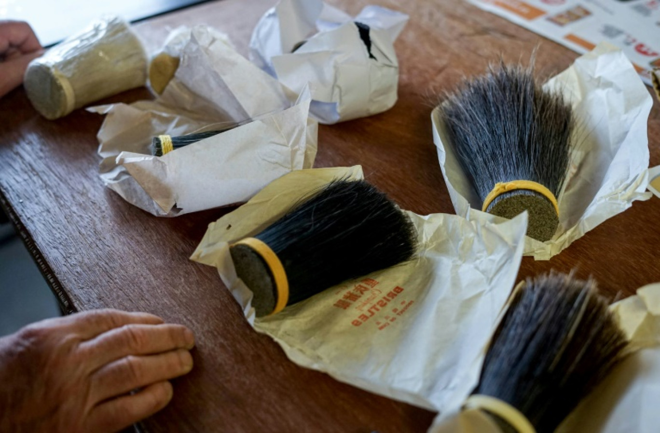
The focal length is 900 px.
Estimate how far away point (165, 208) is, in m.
0.67
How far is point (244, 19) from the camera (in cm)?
93.3
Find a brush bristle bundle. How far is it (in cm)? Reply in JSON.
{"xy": [509, 132], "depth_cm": 70.2}
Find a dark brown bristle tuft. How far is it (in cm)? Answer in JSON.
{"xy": [331, 241], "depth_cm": 61.3}
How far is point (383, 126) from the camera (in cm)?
78.7
